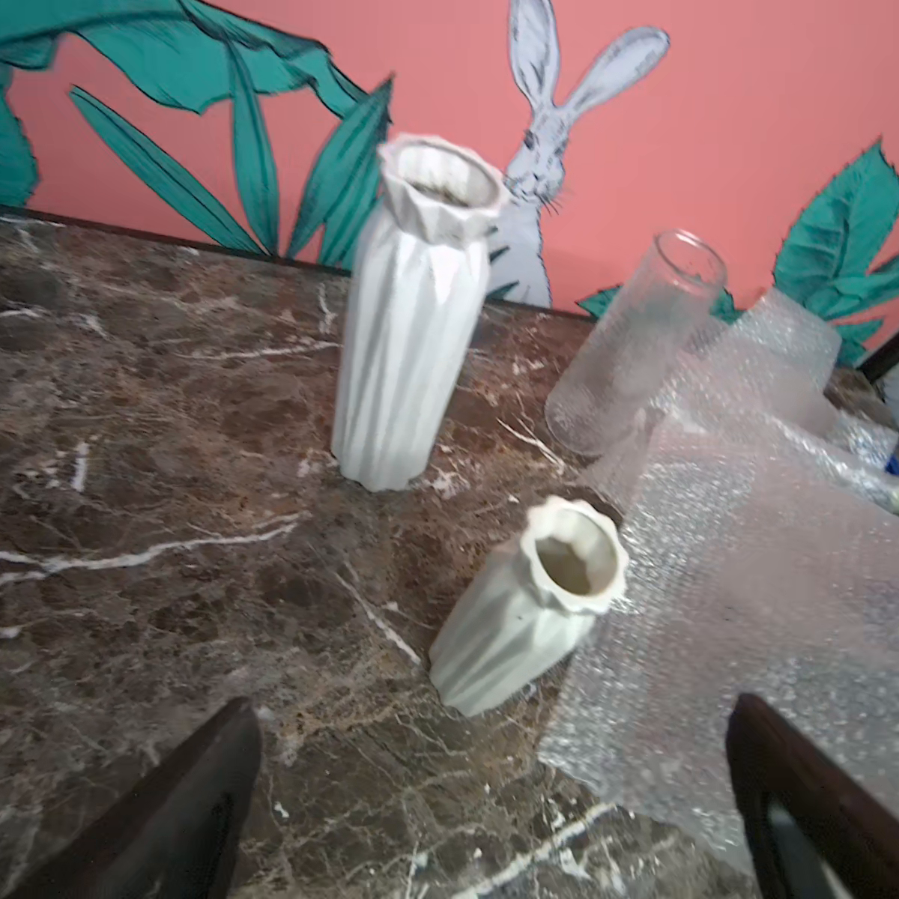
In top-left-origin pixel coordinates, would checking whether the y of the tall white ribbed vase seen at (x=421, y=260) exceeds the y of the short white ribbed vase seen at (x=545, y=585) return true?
no
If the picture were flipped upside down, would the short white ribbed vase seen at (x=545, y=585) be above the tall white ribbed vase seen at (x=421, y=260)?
yes
